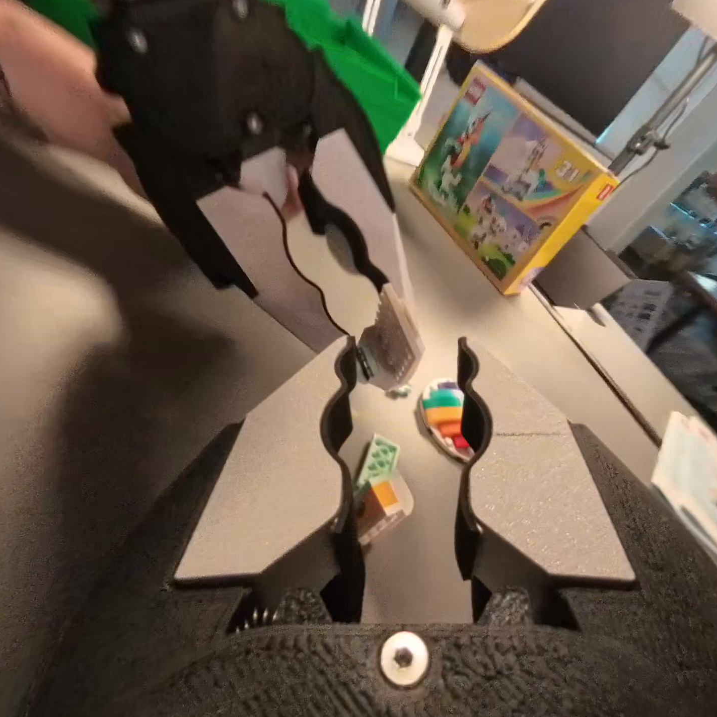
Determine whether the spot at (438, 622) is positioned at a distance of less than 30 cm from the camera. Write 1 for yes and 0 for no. 1
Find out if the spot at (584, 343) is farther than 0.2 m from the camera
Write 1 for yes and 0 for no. 1
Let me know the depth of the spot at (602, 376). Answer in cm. 40.6 cm
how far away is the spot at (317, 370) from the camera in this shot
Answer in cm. 11.6 cm
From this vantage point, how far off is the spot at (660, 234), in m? 4.569 m
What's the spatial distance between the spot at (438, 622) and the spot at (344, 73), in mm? 385 mm
